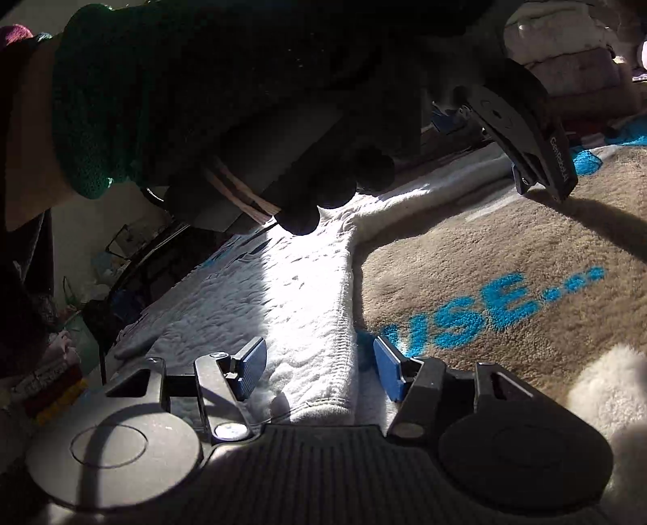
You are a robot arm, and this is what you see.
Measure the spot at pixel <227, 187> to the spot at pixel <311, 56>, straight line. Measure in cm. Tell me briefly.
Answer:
roughly 5.4 cm
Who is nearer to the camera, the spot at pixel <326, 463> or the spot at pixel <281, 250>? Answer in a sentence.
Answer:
That's the spot at pixel <326, 463>.
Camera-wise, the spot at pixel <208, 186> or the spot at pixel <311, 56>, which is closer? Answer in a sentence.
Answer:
Pretty sure it's the spot at pixel <311, 56>.
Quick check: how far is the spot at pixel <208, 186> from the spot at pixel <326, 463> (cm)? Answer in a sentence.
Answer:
That's roughly 9.3 cm.
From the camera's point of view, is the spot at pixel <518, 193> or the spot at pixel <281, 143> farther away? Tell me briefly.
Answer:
the spot at pixel <518, 193>
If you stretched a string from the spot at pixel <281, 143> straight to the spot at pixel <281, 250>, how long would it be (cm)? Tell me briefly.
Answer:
Looks like 29.8 cm.
